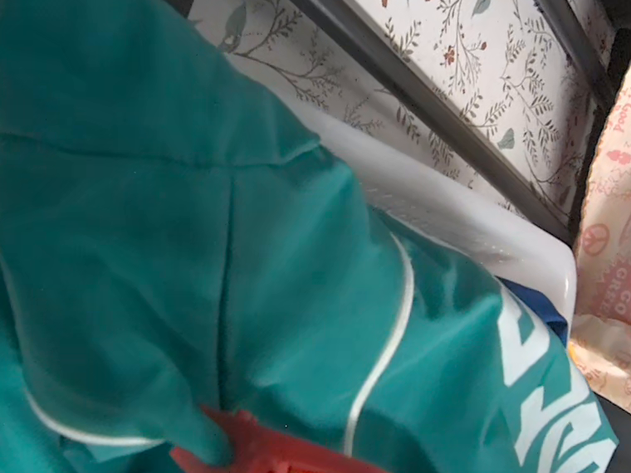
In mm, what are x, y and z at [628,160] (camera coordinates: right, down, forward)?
(300, -69, 527)

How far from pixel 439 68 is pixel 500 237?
0.533 feet

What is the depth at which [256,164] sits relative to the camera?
0.441 ft

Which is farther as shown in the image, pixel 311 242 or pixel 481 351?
pixel 481 351

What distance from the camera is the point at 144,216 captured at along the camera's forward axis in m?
0.118

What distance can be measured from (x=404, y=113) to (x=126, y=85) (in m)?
0.303

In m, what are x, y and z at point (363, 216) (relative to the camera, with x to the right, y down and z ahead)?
(0.013, -0.005, 0.152)

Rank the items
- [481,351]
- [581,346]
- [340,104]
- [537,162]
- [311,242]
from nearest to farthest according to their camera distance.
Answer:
[311,242]
[481,351]
[340,104]
[581,346]
[537,162]

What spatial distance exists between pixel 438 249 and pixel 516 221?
0.459 feet

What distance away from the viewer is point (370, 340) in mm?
153

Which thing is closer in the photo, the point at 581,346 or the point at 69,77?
the point at 69,77

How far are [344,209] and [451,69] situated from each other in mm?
321

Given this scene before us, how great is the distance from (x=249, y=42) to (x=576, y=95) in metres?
0.434

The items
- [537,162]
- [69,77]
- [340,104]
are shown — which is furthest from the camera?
[537,162]

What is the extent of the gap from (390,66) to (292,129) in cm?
20.4

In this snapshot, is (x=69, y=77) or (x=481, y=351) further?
(x=481, y=351)

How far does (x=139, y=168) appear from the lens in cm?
11.9

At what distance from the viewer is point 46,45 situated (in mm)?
112

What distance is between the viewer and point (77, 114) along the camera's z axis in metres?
0.114

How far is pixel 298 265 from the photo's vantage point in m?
0.138

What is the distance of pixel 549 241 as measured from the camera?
34.8 centimetres

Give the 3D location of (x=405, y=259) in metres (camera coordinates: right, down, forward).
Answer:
(0.027, 0.006, 0.165)

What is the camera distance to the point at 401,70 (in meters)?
0.336
